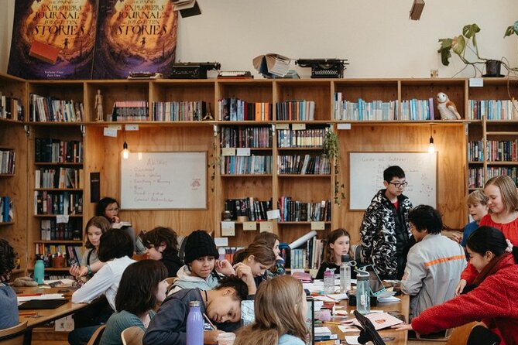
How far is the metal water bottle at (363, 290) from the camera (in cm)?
391.2
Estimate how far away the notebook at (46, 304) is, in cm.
440.6
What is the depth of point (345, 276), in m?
4.730
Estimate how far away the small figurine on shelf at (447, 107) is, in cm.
684.8
